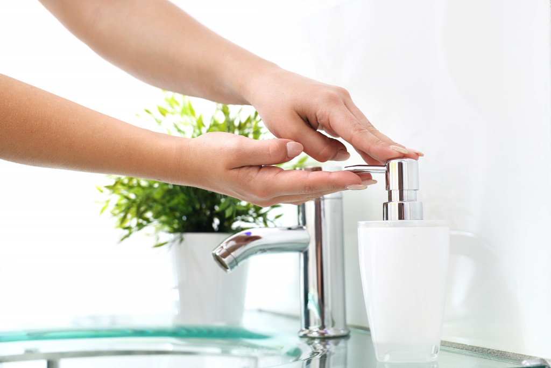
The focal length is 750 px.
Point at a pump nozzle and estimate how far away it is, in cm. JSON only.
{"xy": [397, 187], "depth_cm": 62.8}
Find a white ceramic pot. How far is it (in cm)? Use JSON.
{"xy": [206, 282], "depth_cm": 84.4}
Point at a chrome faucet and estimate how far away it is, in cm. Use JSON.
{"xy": [313, 261], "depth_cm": 78.8}
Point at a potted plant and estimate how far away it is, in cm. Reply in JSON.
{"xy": [192, 216], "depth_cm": 86.5}
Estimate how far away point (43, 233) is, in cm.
109.4
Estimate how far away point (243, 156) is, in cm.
60.7
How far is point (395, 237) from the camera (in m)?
0.605
